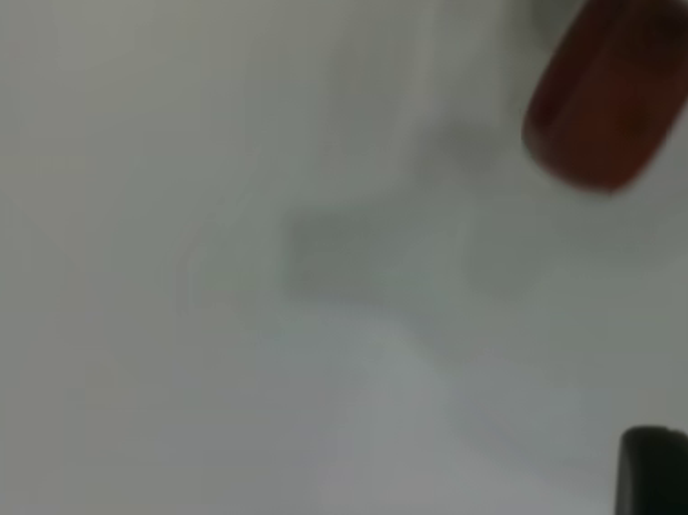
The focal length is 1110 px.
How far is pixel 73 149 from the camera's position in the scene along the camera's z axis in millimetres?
288

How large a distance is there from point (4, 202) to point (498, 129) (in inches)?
5.02

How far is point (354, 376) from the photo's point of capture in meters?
0.29

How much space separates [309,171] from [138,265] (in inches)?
2.08

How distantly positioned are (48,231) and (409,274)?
3.69 inches

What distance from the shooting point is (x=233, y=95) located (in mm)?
277

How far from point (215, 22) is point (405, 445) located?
4.72 inches

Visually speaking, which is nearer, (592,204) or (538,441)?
(592,204)

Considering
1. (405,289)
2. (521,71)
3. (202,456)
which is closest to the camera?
(521,71)

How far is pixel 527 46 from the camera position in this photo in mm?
259

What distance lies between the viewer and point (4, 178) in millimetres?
293

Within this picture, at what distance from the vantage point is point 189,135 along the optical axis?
28.2 cm

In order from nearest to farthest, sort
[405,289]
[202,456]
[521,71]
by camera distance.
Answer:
[521,71] → [405,289] → [202,456]

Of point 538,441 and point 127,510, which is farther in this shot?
point 127,510

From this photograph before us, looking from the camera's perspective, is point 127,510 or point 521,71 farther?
point 127,510

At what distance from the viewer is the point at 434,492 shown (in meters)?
0.30

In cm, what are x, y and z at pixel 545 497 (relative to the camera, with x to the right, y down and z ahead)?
(5.4, 6.5, 29.5)

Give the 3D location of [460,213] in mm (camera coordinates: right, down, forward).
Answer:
(29, -11, 276)

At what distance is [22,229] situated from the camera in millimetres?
297

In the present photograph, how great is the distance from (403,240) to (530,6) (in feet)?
0.22

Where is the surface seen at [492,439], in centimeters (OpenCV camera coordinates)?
(3.9, 4.9, 29.3)

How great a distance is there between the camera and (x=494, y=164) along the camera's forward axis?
0.886ft

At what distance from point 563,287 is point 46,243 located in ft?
0.44
